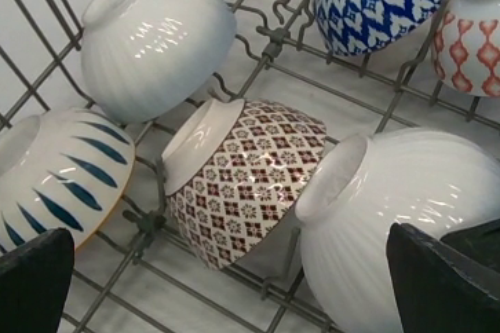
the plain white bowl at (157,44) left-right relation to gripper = Left.
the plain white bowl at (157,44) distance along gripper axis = 189 millimetres.
